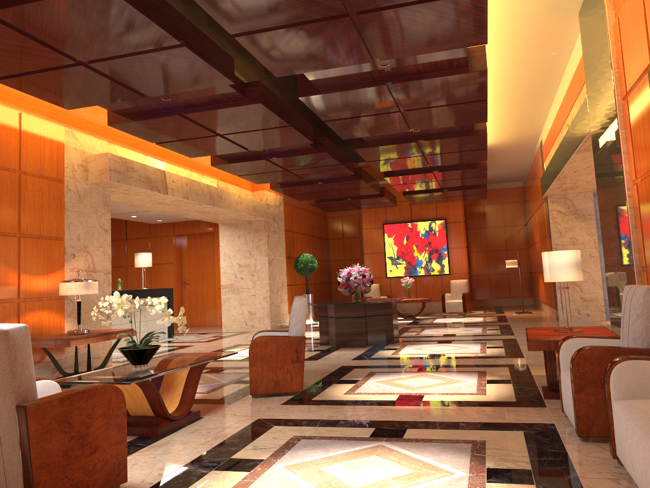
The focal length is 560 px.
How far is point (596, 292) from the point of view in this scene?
11.9 metres

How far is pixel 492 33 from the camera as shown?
23.9 feet

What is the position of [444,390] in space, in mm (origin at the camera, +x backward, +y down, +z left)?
(-5430, 1630, -1149)

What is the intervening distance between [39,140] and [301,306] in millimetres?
4382

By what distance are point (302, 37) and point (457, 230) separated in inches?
522

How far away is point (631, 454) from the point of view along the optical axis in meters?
2.60

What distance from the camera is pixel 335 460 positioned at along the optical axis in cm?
346

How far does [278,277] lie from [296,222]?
313 centimetres

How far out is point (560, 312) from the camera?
1207cm

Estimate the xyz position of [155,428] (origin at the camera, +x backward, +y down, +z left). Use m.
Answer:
(-4.25, 1.56, 1.28)

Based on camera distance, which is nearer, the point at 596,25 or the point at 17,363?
the point at 17,363

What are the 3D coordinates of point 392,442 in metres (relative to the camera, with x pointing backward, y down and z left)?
(-3.79, 1.49, -0.46)

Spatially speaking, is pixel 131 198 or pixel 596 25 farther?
pixel 131 198

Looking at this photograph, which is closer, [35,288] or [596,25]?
[596,25]

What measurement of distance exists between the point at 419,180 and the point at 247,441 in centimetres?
954

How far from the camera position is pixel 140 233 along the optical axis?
16.6m

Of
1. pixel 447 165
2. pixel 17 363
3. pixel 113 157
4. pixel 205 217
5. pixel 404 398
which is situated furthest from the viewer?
pixel 205 217

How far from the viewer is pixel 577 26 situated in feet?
23.6

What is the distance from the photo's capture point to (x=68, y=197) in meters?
7.94

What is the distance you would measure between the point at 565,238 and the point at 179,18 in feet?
32.5

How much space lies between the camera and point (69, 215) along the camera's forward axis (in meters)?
7.92

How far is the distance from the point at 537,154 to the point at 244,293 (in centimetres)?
797

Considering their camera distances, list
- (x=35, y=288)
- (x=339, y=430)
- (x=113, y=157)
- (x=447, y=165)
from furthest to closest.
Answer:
(x=447, y=165) > (x=113, y=157) > (x=35, y=288) > (x=339, y=430)
